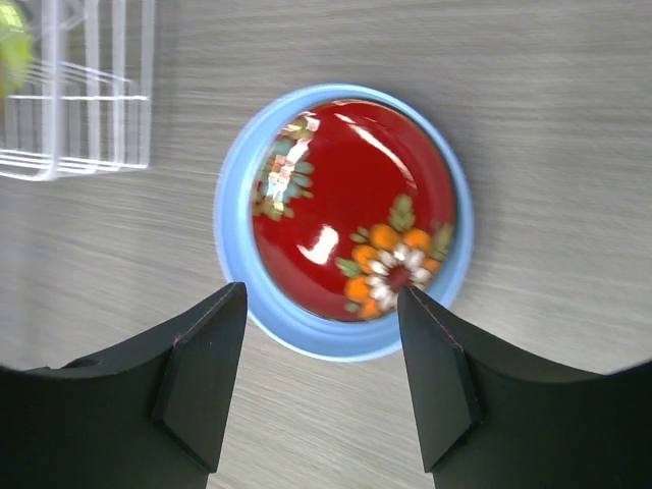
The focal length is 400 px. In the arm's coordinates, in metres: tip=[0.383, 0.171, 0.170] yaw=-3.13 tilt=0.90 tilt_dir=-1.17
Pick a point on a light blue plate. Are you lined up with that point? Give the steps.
Light blue plate: at (311, 335)
Spot straight below the gripper: (410, 259)
Gap right in the picture ≈ -0.076 m
Gap up in the picture ≈ -0.063 m
Picture right, in the arm's axes = (cos(yaw), sin(yaw)) = (cos(-3.13), sin(-3.13)) = (-1.000, -0.012)
Picture up, in the arm's axes = (-sin(yaw), cos(yaw)) = (0.012, -1.000)
Move = gap right * picture right + gap up * picture up = -0.076 * (-1.000, -0.012) + (-0.063) * (0.012, -1.000) = (0.075, 0.064) m
Target = tip + move = (0.383, 0.171) + (0.075, 0.064) = (0.458, 0.235) m
Distance to move = sqrt(0.075^2 + 0.064^2) = 0.099 m
Lined up (within 0.02 m)? 0.099 >= 0.02, so no
